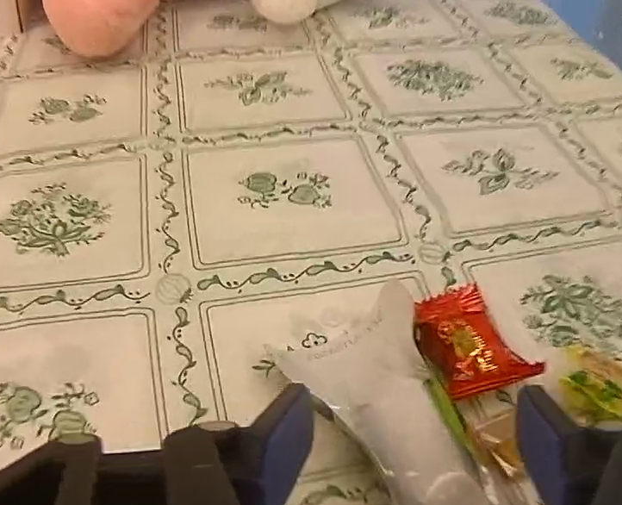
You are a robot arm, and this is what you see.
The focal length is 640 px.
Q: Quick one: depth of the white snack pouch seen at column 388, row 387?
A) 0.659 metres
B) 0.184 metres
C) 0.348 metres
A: B)
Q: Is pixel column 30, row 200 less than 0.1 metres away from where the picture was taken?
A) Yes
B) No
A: B)
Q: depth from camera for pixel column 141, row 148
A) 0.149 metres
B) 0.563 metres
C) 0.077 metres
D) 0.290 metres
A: D)
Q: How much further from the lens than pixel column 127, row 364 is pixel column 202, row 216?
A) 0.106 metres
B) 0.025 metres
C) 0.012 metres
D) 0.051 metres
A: D)
